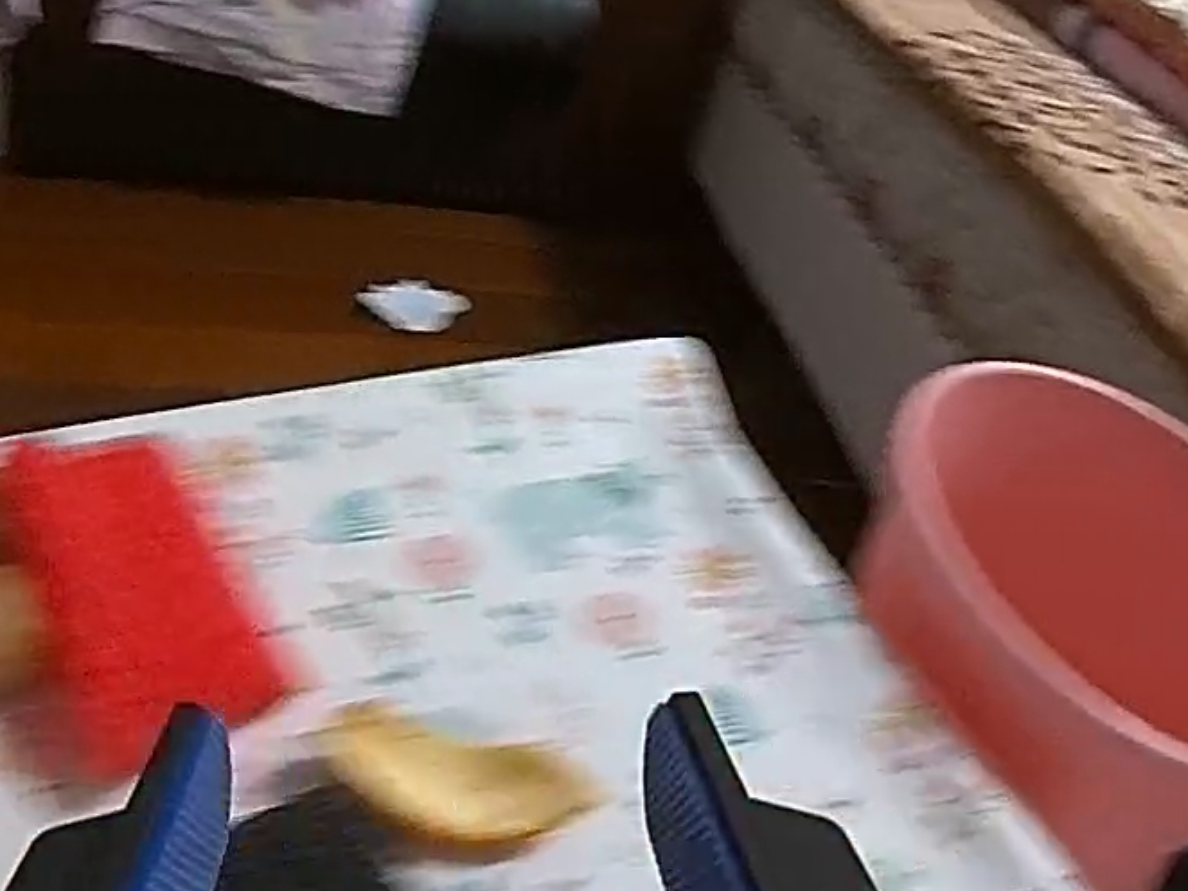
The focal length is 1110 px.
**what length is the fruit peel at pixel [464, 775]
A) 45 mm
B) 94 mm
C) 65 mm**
C

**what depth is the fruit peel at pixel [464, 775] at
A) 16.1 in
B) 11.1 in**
B

